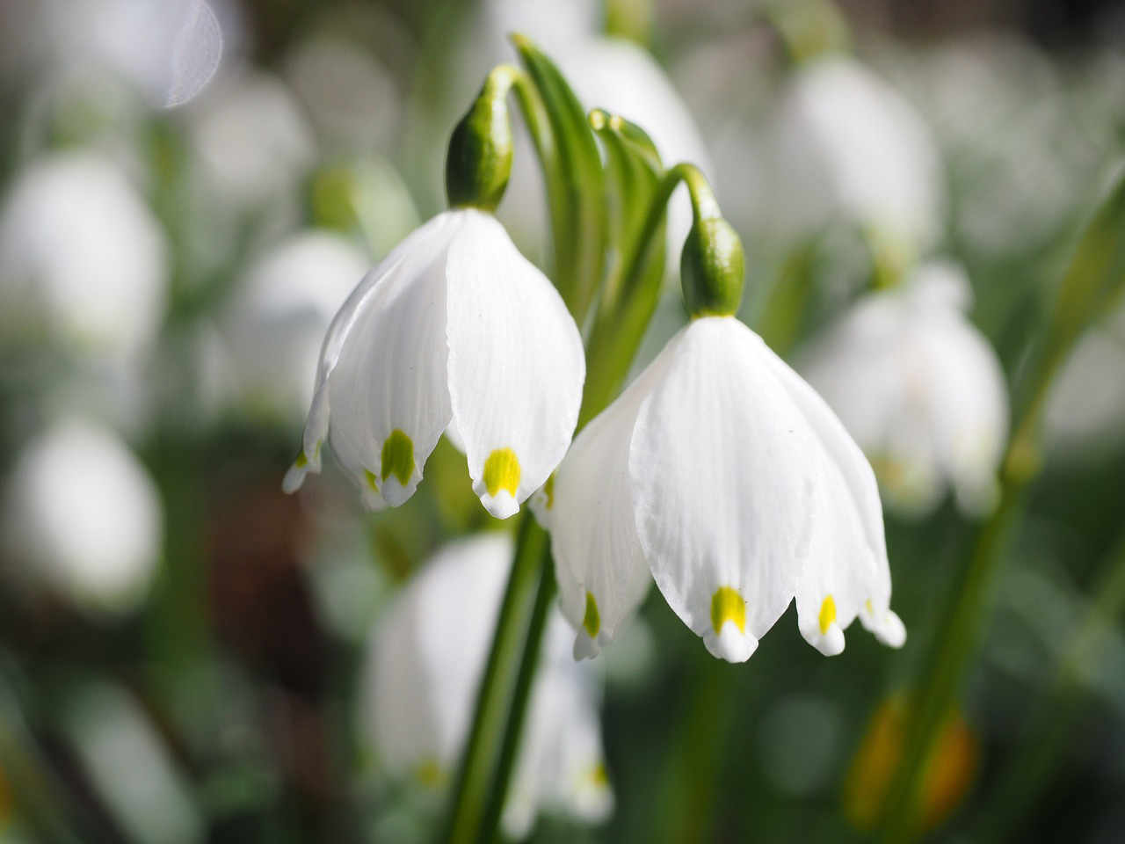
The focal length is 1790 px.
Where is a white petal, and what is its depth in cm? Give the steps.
Pixel: (723, 486)
Endpoints: (714, 317), (734, 658)
Span in pixels = √((734 - 714)² + (658 - 317)²) = 342 px
Real span ≈ 1.9 cm
Distance = focal length × real span / span in pixels = 1790 × 1.9 / 342 = 9.9 cm
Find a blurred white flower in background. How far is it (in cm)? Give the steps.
Pixel: (917, 390)
Endpoints: (881, 292), (971, 514)
Span in pixels = √((971 - 881)² + (514 - 292)²) = 240 px
Real span ≈ 2.1 cm
Distance = focal length × real span / span in pixels = 1790 × 2.1 / 240 = 15.7 cm
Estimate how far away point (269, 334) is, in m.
0.168
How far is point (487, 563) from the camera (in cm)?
13.6
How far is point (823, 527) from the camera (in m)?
0.102
